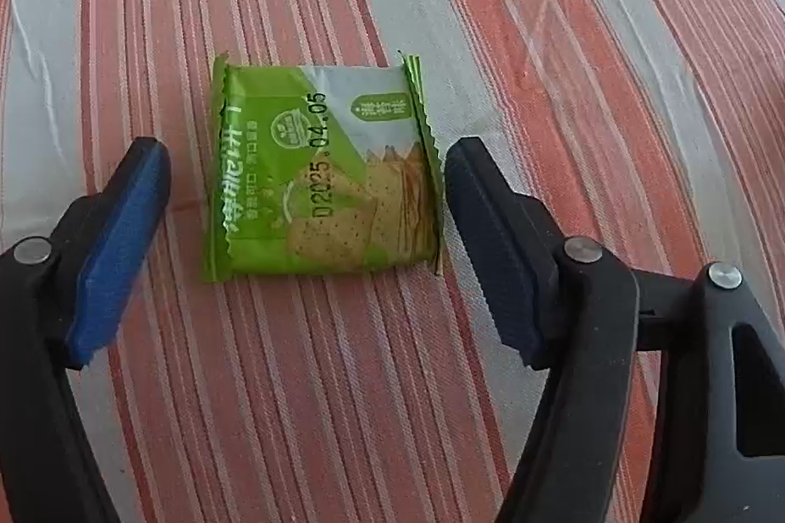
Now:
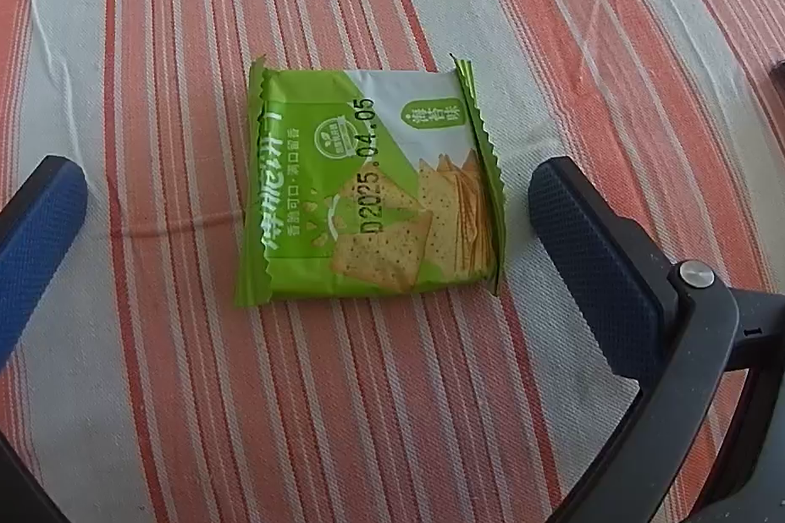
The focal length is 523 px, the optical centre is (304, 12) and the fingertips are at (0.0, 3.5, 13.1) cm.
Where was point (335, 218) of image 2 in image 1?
[289, 203]
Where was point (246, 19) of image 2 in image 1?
[211, 18]
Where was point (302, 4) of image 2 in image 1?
[263, 3]
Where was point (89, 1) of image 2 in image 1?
[65, 0]
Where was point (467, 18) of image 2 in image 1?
[417, 16]
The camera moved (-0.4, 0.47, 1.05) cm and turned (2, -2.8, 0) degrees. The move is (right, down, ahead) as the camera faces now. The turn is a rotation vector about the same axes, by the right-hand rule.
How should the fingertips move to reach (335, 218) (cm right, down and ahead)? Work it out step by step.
Same point in image 1: (289, 203)
Lens distortion: too large to triangulate
Estimated depth ≈ 9.6 cm
Right of the camera ≈ 0.6 cm
Down from the camera ≈ 4.0 cm
Offset = (right, down, depth) - fingertips = (0.6, 4.0, 9.6) - (0.0, 3.5, 13.1) = (0.6, 0.5, -3.5) cm
Between the fingers? maybe
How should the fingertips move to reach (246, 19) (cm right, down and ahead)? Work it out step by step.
Same point in image 1: (211, 18)
Lens distortion: small
With the camera's turn undone = (211, 18) rotated by (-2, 2.8, 0) degrees = (237, 36)
Parallax in y = 36 - 19 = 17 px
Pixels from centre = 36 - 12 = 24 px
Depth = (focal length * move down - pixels from centre * move ahead) / parallax = (523 * 0.47 - 24 * 1.05) / 17 = (245.81 - 25.2) / 17 = 220.61 / 17 = 13.0 cm
Right of the camera = (x - centre x) * depth / focal length = (246 - 304) * 13.0 / 523 = -1.4 cm
Down from the camera = (y - centre y) * depth / focal length = (19 - 12) * 13.0 / 523 = 0.2 cm
Offset = (right, down, depth) - fingertips = (-1.4, 0.2, 13.0) - (0.0, 3.5, 13.1) = (-1.4, -3.3, -0.1) cm
Between the fingers? no
